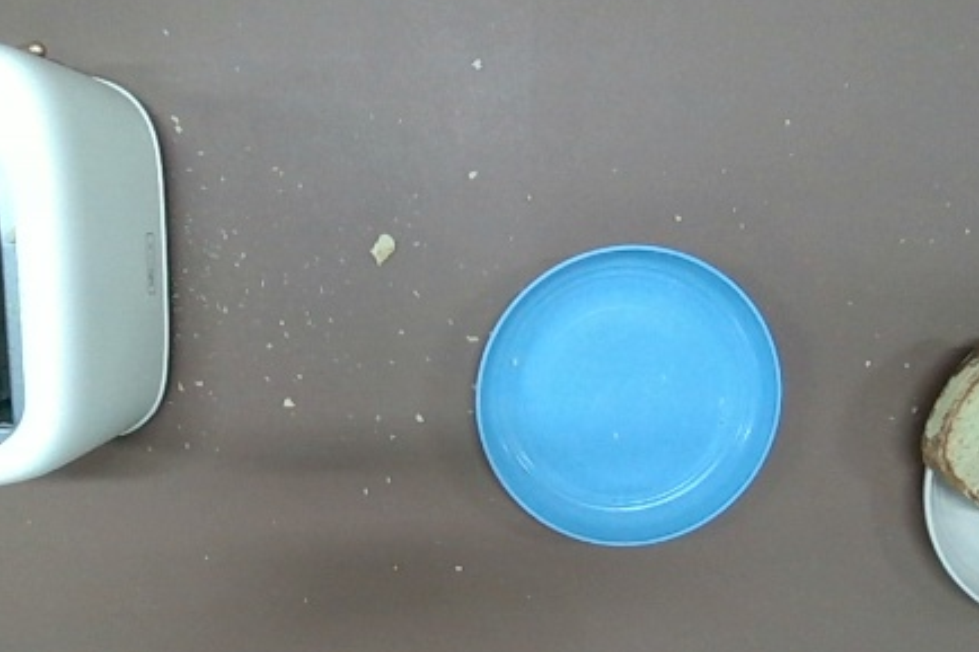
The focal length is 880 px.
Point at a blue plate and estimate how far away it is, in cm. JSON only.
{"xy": [625, 395], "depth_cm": 58.4}
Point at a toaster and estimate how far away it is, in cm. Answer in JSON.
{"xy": [25, 159], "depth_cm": 41.3}
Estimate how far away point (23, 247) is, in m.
0.417
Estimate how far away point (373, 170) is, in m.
0.568
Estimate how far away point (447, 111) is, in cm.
56.3
